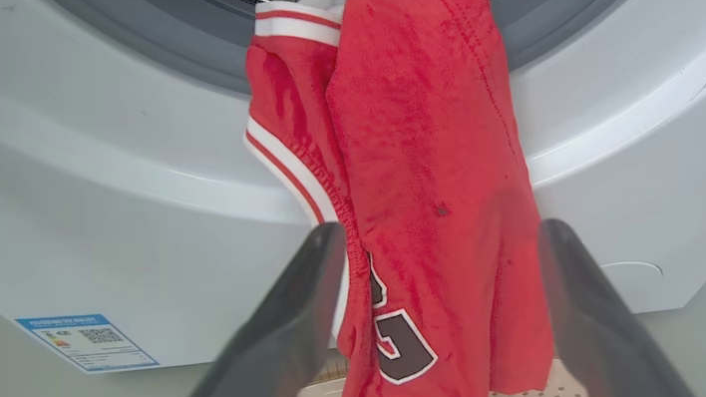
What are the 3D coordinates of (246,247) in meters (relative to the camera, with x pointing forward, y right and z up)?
(0.361, -0.071, -0.035)

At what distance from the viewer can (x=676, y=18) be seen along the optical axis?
23.9 cm

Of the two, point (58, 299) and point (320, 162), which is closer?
point (320, 162)

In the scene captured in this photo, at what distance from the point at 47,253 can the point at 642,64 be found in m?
0.396

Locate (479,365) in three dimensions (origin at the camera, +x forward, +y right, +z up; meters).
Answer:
(0.300, 0.078, -0.106)

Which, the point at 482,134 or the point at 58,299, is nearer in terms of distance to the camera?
the point at 482,134

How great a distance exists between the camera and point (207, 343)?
479mm

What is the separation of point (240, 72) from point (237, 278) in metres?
0.174

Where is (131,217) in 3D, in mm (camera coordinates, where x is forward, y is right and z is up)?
(335, -134, -12)

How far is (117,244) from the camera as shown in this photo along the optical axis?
0.356 m

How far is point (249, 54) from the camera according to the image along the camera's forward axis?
264mm

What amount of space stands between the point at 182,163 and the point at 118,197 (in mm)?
40

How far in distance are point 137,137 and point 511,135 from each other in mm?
213

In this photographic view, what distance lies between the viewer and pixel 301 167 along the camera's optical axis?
0.272 metres

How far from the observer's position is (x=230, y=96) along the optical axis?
289 millimetres

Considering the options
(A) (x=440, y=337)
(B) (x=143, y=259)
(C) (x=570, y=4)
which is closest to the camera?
(C) (x=570, y=4)

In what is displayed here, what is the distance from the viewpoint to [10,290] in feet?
1.310

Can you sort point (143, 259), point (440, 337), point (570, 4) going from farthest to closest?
point (143, 259)
point (440, 337)
point (570, 4)

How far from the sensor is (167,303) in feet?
1.375

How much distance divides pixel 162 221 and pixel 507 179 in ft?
0.712

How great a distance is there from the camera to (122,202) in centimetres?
32.5

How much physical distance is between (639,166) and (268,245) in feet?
0.842

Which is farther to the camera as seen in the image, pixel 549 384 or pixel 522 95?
pixel 549 384
